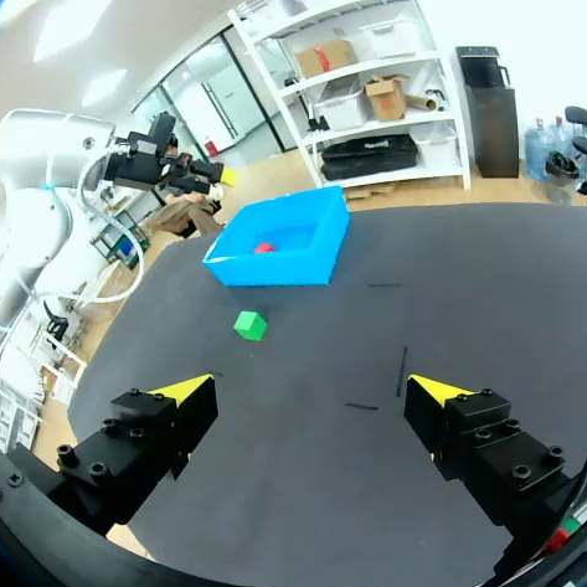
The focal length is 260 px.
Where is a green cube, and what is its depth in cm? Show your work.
Pixel: (250, 325)
Opposite edges: (239, 316), (262, 335)
Span in pixels = √((262 − 239)² + (335 − 316)²) = 30 px
Actual span ≈ 4.3 cm
Depth = focal length × actual span ÷ span in pixels = 260 × 4.3 ÷ 30 = 37.3 cm
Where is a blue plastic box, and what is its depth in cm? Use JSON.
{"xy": [298, 266], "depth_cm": 36.5}
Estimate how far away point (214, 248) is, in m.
0.449
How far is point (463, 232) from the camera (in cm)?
35.0
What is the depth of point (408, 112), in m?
1.298
